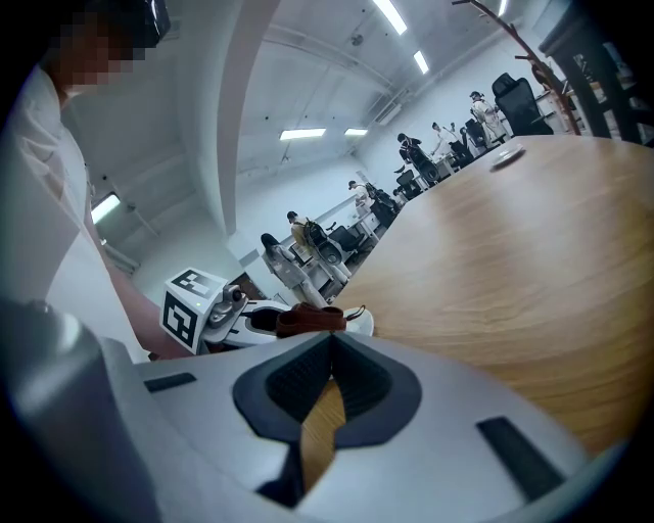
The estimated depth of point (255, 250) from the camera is 2.7 m.
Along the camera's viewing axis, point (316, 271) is 3.4 m out.
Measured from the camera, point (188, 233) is 2.2 m away.
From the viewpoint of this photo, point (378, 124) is 3.9 m away.
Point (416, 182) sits 3.4 m from the camera.
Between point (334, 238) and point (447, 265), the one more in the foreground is point (447, 265).
